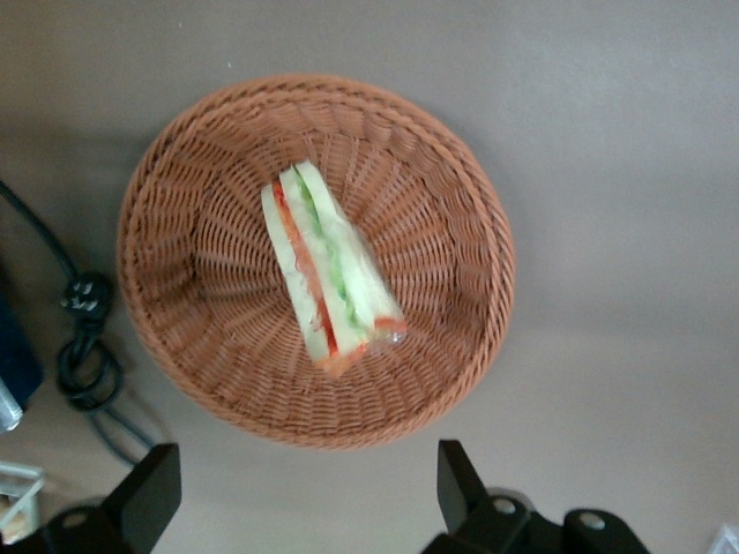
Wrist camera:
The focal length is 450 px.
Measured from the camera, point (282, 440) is 0.378 meters away.
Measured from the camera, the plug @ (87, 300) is 0.378 meters away.
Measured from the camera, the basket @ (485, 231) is 0.307 meters away.
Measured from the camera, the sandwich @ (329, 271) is 0.275 meters away.
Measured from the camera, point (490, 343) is 0.339 meters away.
